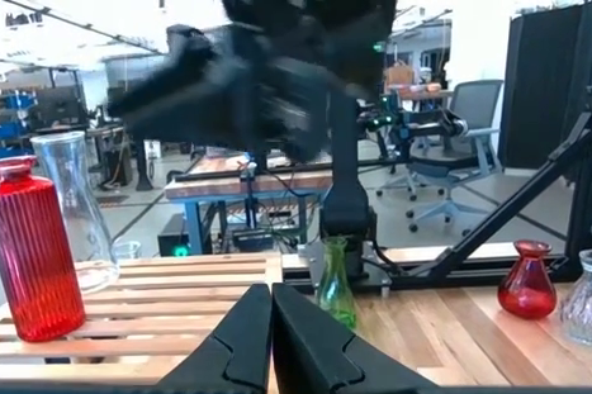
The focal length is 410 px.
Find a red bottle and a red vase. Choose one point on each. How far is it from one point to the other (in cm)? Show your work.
Red bottle: pixel (19, 198), depth ~ 28.4 cm
Red vase: pixel (526, 293), depth ~ 56.5 cm
Gap across the image ~ 56.5 cm
Depth gap = 56.5 - 28.4 = 28.1 cm
Straight-line distance = sqrt(gap across the image**2 + depth gap**2) = sqrt(56.5**2 + 28.1**2) = 63.1 cm
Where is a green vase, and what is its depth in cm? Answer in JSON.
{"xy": [334, 295], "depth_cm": 58.4}
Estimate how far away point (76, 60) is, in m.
4.986
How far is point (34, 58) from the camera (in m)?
4.860
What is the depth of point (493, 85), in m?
3.111
